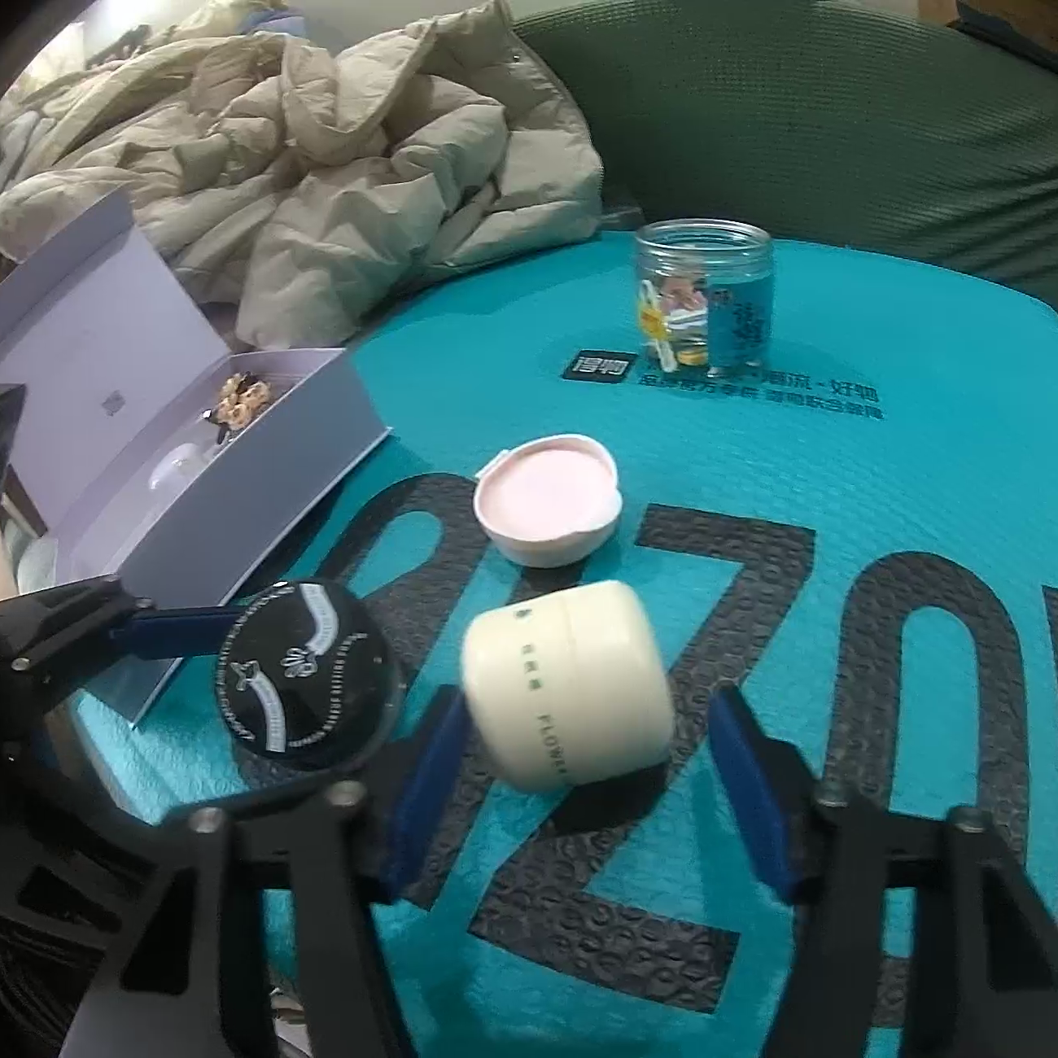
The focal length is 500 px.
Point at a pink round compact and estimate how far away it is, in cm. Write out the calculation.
Position in the image: (548, 501)
Edge pixels: (477, 518), (616, 487)
Size in pixels = √((616 - 477)² + (518 - 487)²) = 142 px
Actual size ≈ 5.5 cm
Depth = focal length · actual size / size in pixels = 500 · 5.5 / 142 = 19.4 cm
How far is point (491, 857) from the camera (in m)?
0.129
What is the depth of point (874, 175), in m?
0.342
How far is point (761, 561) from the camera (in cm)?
18.1
